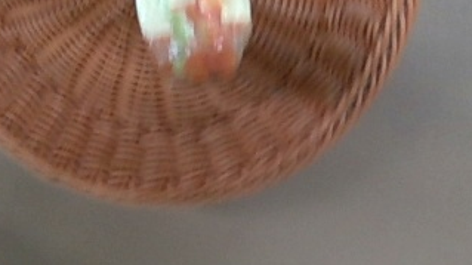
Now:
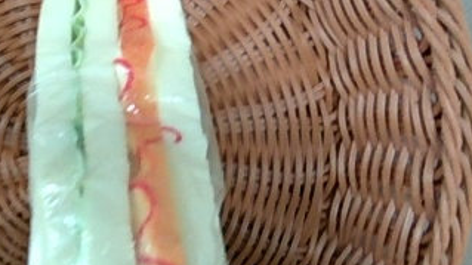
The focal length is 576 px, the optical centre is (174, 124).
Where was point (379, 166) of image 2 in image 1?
out of view
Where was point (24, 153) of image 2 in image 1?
out of view
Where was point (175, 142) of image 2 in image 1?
out of view
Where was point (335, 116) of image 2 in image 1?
out of view
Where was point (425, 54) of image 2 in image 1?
out of view
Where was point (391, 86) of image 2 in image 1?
out of view
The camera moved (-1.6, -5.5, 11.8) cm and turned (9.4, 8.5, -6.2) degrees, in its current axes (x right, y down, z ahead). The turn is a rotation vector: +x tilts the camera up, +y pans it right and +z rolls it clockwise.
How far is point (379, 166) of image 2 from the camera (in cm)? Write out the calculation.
Match in image 1: out of view, so can't triangulate
Depth by eye ≈ 22.2 cm
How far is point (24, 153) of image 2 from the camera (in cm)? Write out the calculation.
Match in image 1: out of view, so can't triangulate
Depth by eye ≈ 24.4 cm
